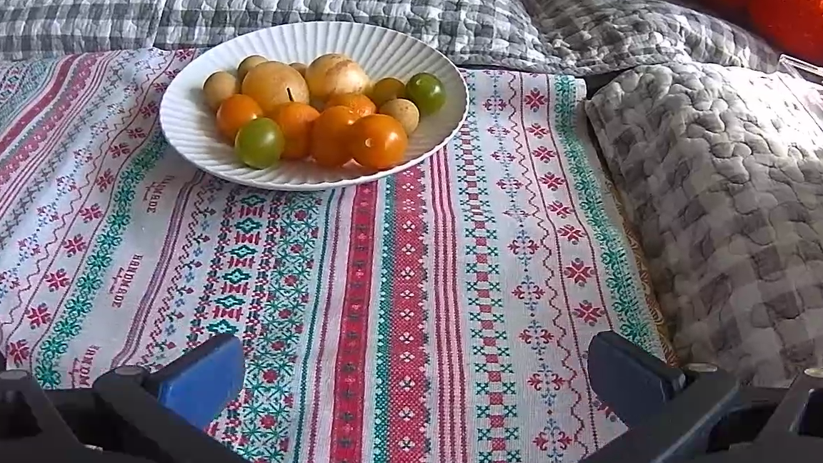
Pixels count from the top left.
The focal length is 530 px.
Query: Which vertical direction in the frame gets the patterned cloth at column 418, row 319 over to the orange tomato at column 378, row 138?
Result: up
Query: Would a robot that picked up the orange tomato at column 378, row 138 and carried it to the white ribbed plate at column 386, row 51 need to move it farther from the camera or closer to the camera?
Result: farther
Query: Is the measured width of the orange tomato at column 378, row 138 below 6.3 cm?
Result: Yes.
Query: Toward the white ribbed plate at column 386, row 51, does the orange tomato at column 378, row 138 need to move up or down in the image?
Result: up
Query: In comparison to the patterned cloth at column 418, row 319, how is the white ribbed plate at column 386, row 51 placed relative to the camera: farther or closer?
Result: farther
